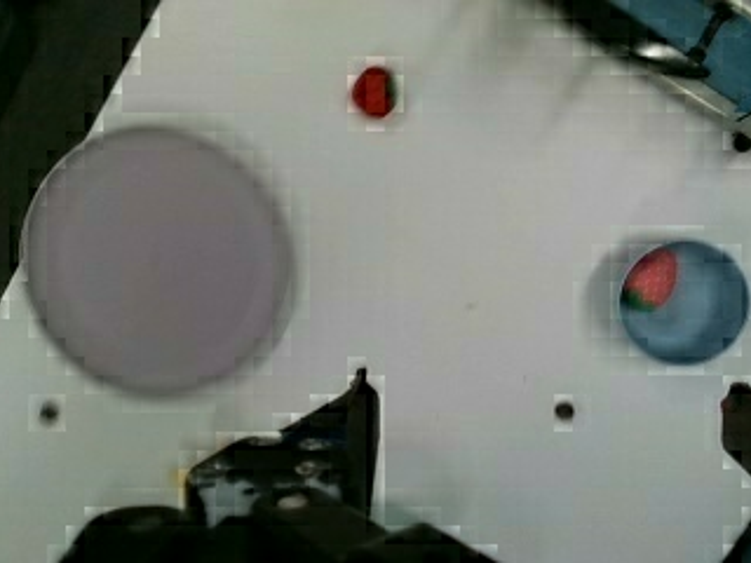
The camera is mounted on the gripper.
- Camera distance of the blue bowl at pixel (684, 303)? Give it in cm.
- about 58.8 centimetres
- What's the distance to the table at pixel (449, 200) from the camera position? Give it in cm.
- about 58.9 centimetres
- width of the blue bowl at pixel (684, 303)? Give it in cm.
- about 10.0 centimetres
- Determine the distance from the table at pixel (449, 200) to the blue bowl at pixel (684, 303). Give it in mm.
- about 208 millimetres
